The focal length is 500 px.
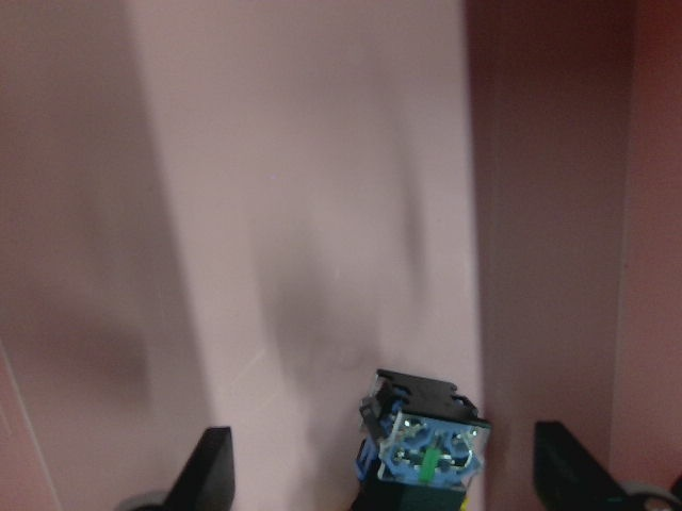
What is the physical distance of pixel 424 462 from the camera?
158mm

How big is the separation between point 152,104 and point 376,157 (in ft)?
0.225

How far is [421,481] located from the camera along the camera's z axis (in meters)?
0.159

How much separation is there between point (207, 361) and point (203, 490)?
56mm

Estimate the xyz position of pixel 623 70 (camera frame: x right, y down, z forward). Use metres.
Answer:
(0.094, -0.062, 0.164)

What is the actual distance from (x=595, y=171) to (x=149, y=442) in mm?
182

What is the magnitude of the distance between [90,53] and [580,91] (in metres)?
0.151

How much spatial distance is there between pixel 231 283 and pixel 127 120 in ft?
0.190

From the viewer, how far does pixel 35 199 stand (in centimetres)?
14.5

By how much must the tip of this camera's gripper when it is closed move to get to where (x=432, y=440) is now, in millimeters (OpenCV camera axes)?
(16, 0, -3)

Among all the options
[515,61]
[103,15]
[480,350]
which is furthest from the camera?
[480,350]

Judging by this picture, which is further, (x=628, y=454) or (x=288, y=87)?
(x=628, y=454)

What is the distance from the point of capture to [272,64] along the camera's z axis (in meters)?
0.146

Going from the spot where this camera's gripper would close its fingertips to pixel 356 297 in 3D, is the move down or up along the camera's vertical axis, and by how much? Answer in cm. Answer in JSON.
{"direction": "up", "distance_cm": 4.4}

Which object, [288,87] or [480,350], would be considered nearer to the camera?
[288,87]

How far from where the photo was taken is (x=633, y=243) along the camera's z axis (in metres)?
0.180

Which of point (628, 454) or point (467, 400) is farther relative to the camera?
point (628, 454)

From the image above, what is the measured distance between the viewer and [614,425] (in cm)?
20.5

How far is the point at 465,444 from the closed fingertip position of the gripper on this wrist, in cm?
2.8

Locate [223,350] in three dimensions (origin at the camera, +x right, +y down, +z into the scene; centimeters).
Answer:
(-4.0, 3.2, 16.7)

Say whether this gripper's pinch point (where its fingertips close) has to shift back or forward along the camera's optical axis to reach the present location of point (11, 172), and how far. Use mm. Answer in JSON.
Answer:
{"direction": "back", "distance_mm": 19}

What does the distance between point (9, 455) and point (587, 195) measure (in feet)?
0.701

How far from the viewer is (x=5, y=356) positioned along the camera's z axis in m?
0.156

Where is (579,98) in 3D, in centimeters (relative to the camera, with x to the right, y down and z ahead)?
(7.9, -5.3, 16.4)

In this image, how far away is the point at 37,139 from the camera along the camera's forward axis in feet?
0.461

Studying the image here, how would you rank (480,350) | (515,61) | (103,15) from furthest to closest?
(480,350)
(515,61)
(103,15)

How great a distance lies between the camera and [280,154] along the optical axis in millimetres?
153
